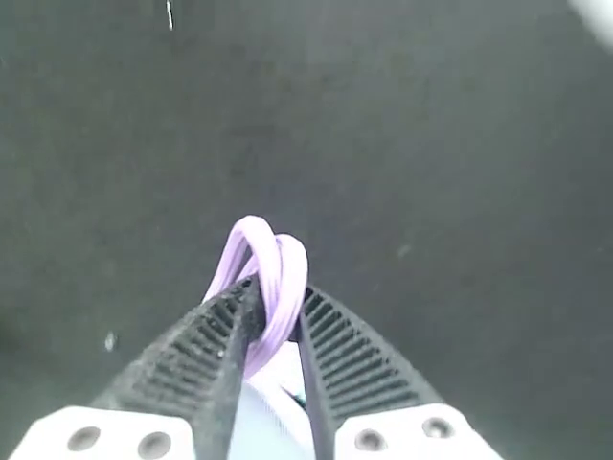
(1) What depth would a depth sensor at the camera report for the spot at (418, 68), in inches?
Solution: 12.6 inches.
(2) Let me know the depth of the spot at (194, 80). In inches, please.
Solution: 11.8 inches.
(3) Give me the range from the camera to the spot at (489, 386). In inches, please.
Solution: 11.0 inches.
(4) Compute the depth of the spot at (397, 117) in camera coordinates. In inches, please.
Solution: 12.2 inches.
